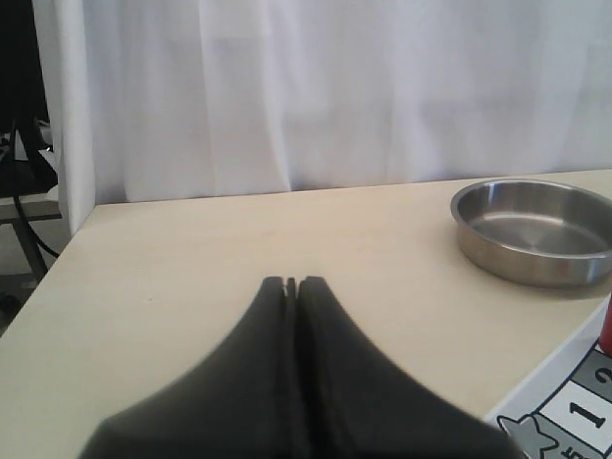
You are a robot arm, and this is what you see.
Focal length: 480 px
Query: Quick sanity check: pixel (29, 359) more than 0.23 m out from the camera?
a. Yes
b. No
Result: a
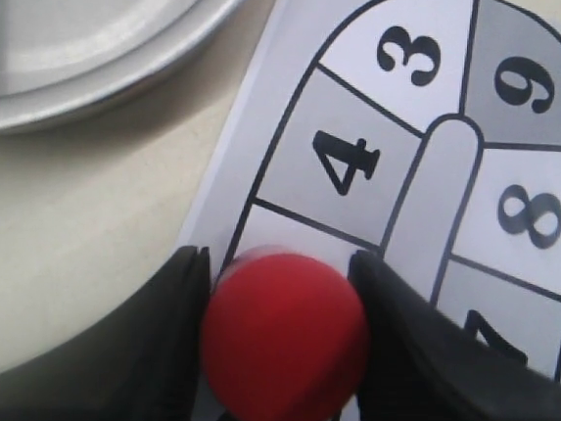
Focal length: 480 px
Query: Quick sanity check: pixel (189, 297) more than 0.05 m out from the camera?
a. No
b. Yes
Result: b
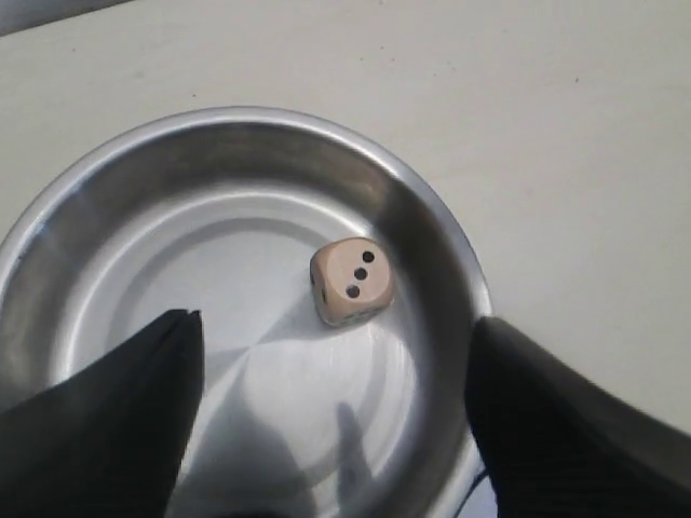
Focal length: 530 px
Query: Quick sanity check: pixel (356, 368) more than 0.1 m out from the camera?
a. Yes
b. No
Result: a
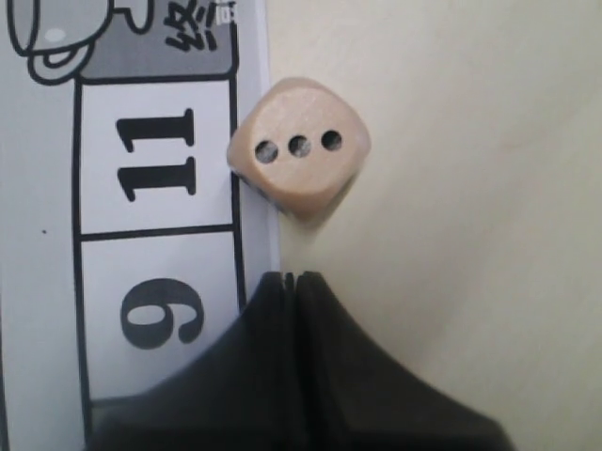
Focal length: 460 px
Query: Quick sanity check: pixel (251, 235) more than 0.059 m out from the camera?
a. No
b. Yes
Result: b
